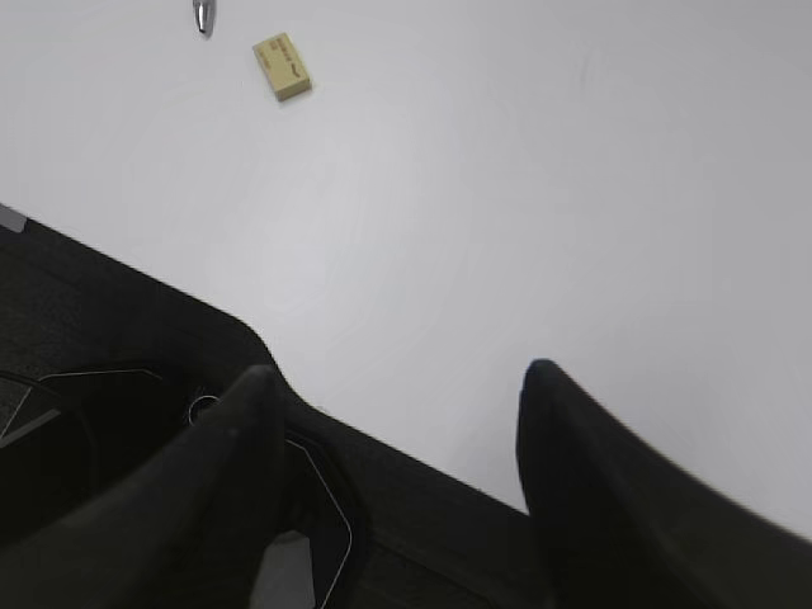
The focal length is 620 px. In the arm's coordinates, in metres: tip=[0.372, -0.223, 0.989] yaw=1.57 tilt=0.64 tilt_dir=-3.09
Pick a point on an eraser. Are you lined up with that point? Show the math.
Eraser: pixel (282, 66)
Where the gripper would land if lowered straight down: (411, 414)
Error right in the picture ≈ -0.069 m
Error up in the picture ≈ 0.190 m
Picture right, in the arm's axes = (cos(yaw), sin(yaw)) = (cos(1.57), sin(1.57)) = (0.001, 1.000)
Picture up, in the arm's axes = (-sin(yaw), cos(yaw)) = (-1.000, 0.001)
Move = error right * picture right + error up * picture up = -0.069 * (0.001, 1.000) + 0.190 * (-1.000, 0.001) = (-0.190, -0.069) m
New position = tip + move = (0.372, -0.223) + (-0.190, -0.069) = (0.182, -0.292) m
Length of the move = sqrt((-0.190)^2 + (-0.069)^2) = 0.202 m
Lined up (within 0.02 m)? 0.202 >= 0.02, so no
